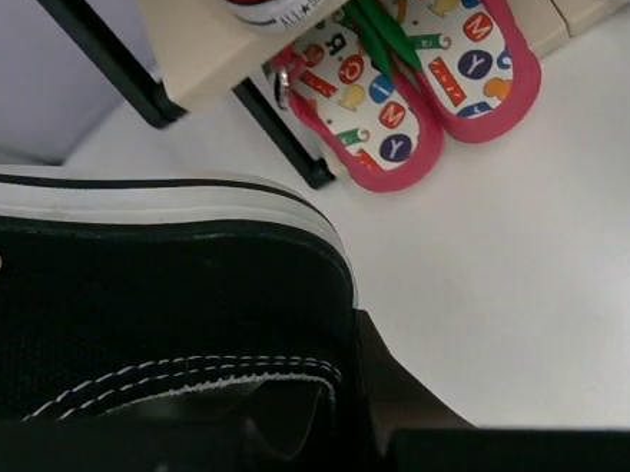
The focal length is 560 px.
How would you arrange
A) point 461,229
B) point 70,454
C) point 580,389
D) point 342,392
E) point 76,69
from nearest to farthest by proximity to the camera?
1. point 70,454
2. point 342,392
3. point 580,389
4. point 461,229
5. point 76,69

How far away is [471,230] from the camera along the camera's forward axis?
47.1 centimetres

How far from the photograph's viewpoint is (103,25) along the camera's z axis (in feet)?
1.134

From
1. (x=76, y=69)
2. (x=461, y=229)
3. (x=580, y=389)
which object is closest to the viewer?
(x=580, y=389)

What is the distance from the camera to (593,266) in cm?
42.2

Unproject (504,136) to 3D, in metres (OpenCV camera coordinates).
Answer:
(0.160, -0.084, 0.466)

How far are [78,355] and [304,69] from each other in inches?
17.15

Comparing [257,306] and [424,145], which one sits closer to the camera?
[257,306]

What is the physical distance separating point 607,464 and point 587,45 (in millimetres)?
486

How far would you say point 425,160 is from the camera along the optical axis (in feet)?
1.450

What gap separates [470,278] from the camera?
0.468 meters

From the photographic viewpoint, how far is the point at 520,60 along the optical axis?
16.18 inches

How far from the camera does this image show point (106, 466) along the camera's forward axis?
3.3 cm

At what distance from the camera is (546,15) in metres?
0.437

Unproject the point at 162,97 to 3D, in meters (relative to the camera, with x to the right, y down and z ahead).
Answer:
(-0.093, -0.084, 0.352)

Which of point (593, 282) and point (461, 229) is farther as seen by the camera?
point (461, 229)

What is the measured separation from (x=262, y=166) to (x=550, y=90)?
0.287 m

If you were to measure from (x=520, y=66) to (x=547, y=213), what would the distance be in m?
0.119

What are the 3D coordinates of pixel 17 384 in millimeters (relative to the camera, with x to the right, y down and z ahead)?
(-52, 26, 101)

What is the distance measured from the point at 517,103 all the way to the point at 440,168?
0.325 ft

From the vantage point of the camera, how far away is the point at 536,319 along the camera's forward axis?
439mm

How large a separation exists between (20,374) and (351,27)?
0.436m

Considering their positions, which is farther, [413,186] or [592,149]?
[413,186]
